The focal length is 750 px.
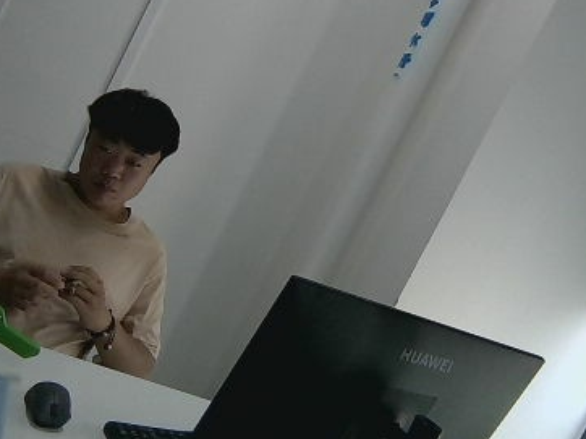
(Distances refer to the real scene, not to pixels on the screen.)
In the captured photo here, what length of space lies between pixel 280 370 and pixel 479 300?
62.46 inches

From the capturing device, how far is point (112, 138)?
1657 millimetres

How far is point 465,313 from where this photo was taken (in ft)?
7.804

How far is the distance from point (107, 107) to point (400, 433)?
100.9 centimetres

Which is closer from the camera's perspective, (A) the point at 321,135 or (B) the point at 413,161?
(B) the point at 413,161

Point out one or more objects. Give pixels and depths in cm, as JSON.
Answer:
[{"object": "monitor", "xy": [332, 407], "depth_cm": 98.2}, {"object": "seated person", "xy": [63, 255], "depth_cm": 169.8}]

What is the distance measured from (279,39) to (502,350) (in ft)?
5.856

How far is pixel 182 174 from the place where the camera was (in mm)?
2688

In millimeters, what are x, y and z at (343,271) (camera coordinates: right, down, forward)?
(177, 178, 2610)

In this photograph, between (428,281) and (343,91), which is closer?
(428,281)

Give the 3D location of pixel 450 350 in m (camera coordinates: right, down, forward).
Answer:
(0.218, 0.180, 1.044)

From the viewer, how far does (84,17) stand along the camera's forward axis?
243.5 cm

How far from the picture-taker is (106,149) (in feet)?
5.459

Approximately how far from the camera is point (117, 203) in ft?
5.725

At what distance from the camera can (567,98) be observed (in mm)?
2256

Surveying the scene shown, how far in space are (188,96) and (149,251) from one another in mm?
946

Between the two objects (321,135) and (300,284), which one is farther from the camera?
(321,135)

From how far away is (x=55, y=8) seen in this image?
240.3 cm
